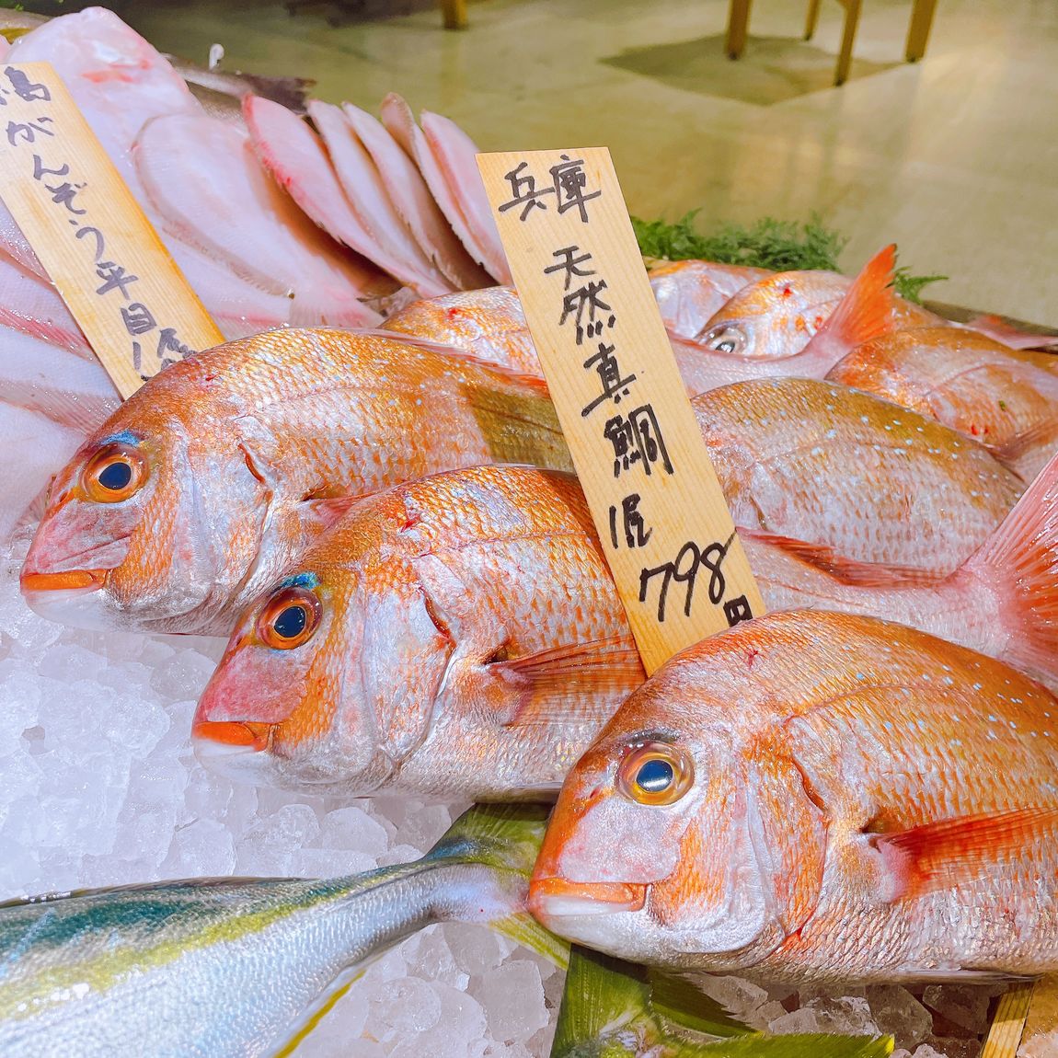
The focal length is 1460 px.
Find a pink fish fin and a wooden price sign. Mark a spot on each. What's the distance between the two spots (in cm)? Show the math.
Pink fish fin: pixel (842, 562), depth ≈ 70.8 cm
Wooden price sign: pixel (621, 396), depth ≈ 70.4 cm
Difference in the image plane ≈ 13.4 cm
Depth difference = 70.8 - 70.4 = 0.4 cm
Distance = √(difference in the image plane² + depth difference²) = √(13.4² + 0.4²) = 13.4 cm
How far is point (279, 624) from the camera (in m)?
0.631
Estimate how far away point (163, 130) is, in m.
1.029
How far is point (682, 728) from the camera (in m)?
0.590
